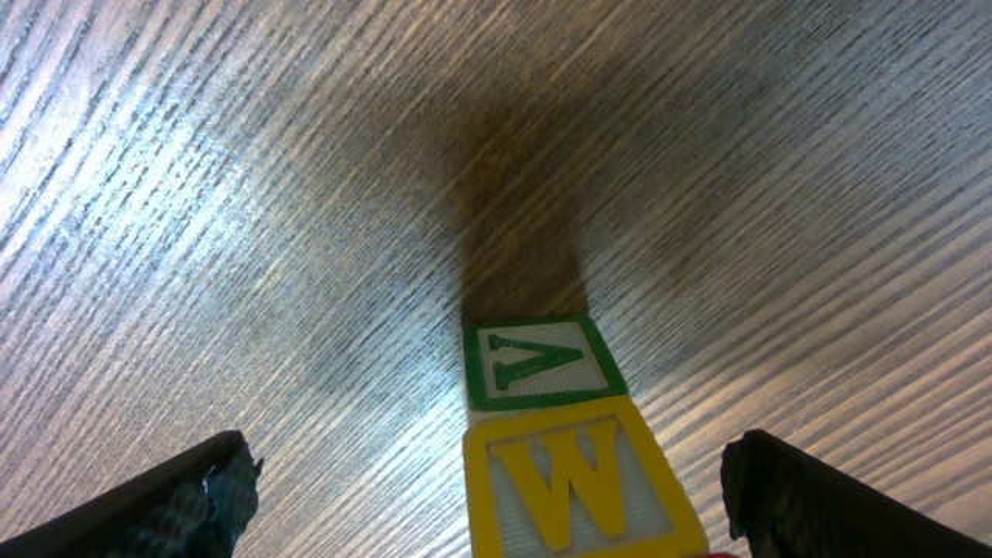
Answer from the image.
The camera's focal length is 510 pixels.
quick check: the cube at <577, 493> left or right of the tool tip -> right
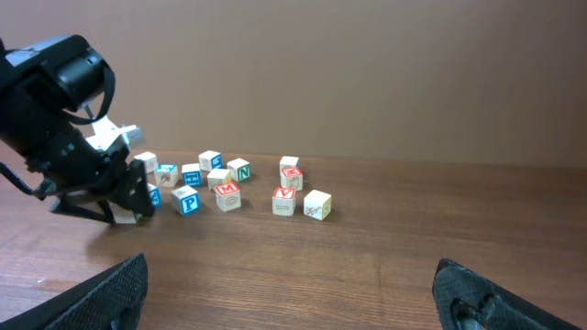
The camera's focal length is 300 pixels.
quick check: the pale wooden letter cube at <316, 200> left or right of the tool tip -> right
